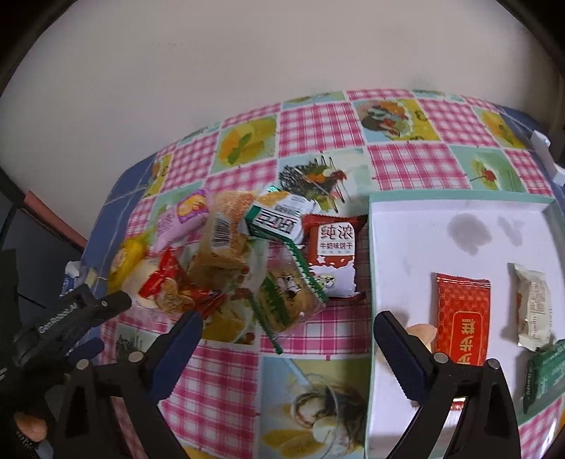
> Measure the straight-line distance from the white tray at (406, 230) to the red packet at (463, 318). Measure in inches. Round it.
~4 in
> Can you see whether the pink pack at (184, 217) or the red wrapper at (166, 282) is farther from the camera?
The pink pack lies farther out.
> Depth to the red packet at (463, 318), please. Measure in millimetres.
I'd estimate 126 mm.
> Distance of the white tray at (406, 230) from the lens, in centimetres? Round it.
The camera is 19 cm from the white tray at (406, 230).
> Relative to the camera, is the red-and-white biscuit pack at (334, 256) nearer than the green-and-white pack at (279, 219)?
Yes
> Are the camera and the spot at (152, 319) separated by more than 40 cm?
No
